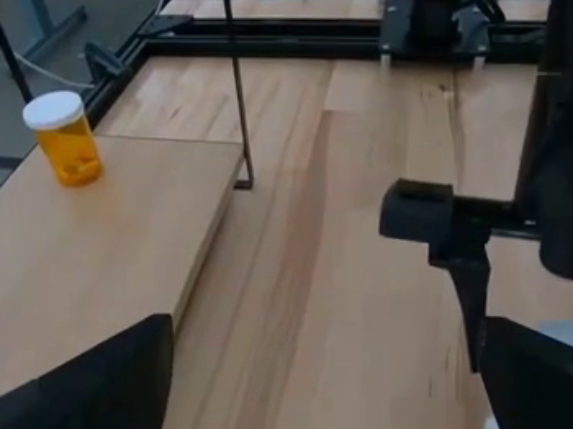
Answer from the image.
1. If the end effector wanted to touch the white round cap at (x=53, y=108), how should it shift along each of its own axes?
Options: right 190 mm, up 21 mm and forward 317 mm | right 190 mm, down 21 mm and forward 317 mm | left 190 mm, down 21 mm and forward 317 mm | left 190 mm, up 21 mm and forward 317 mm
left 190 mm, up 21 mm and forward 317 mm
